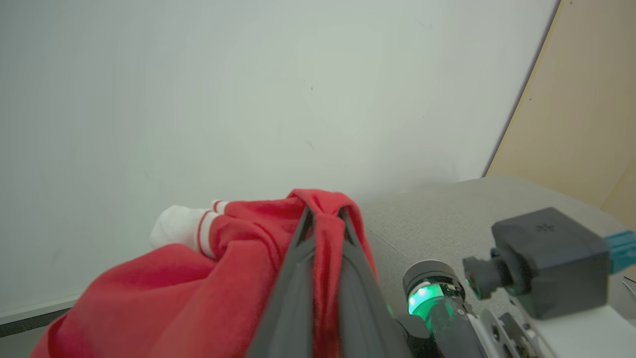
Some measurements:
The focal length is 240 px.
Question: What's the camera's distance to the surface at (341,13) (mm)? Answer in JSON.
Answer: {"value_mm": 630}

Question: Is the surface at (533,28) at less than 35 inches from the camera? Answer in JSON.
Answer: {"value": false}

